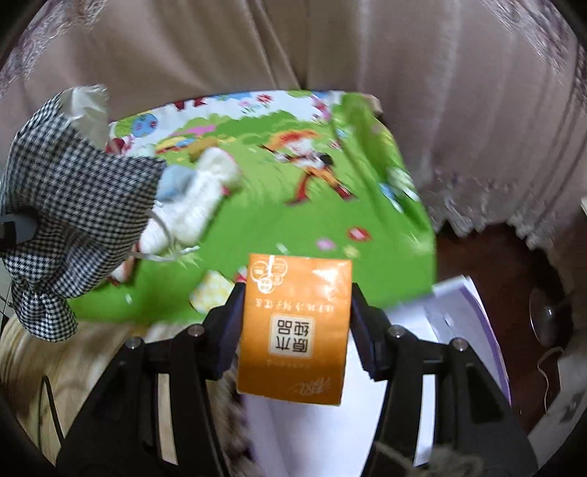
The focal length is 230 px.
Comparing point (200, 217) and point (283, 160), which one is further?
point (283, 160)

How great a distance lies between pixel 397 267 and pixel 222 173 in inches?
11.27

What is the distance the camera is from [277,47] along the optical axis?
468 mm

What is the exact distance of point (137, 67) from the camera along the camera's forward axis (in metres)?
0.390

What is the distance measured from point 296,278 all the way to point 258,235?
0.682 feet

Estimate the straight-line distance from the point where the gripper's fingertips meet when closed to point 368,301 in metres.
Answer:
0.152

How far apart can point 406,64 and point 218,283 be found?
0.660m

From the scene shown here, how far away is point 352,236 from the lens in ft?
1.014

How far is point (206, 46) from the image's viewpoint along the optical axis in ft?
1.377

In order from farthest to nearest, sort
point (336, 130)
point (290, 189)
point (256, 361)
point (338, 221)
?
point (336, 130), point (290, 189), point (338, 221), point (256, 361)

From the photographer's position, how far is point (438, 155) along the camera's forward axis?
0.689 meters

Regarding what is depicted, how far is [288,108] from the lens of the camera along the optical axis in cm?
57.6

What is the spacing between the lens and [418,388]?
4.6 centimetres

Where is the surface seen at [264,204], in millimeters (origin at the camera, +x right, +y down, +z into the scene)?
(-50, -37, 348)

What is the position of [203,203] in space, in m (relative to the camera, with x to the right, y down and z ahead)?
(-0.131, -0.034, 0.297)

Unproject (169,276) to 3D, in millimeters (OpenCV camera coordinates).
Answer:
(-169, 64, 260)

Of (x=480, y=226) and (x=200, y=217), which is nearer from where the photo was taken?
(x=200, y=217)

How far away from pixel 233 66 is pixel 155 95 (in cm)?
26.0

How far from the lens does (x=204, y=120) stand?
0.564 m

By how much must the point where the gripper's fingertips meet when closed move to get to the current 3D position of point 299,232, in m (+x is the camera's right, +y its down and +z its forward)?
(0.002, -0.030, 0.183)

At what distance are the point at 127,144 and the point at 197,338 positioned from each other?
745mm

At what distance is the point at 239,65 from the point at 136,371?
0.684 meters

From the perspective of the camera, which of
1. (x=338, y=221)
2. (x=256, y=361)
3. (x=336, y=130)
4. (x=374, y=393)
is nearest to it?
(x=256, y=361)

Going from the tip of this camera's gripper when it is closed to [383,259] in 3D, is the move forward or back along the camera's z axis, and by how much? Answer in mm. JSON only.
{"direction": "forward", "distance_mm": 152}

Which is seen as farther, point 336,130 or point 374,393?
point 336,130

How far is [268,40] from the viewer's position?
44.5 centimetres

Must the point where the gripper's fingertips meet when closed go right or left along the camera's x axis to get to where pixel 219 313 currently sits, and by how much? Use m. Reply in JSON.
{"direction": "left", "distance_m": 0.035}
